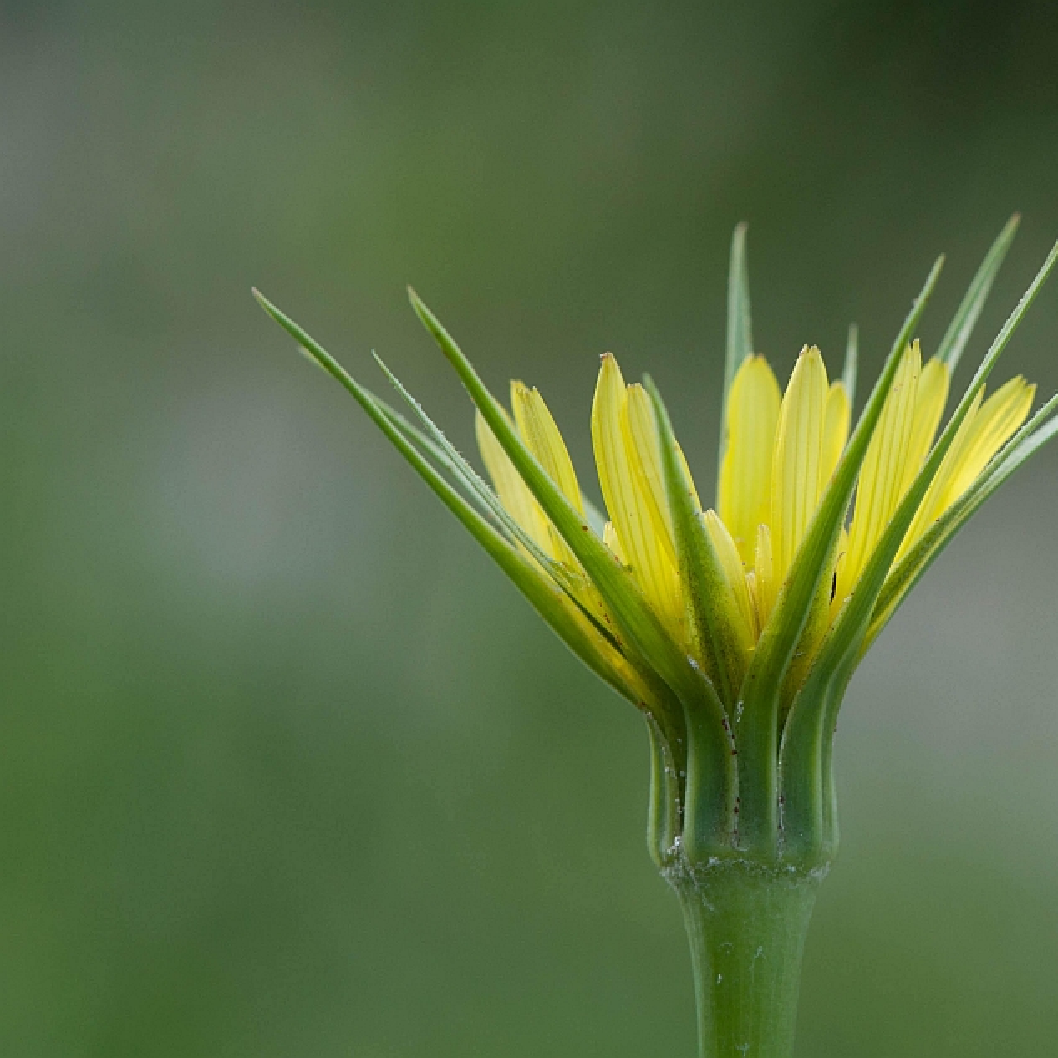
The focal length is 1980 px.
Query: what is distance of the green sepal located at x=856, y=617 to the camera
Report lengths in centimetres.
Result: Around 11.0cm.
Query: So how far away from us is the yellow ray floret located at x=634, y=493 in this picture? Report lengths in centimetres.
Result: I'd say 11.4cm.
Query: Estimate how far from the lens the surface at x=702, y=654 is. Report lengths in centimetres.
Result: Its depth is about 11.4cm.
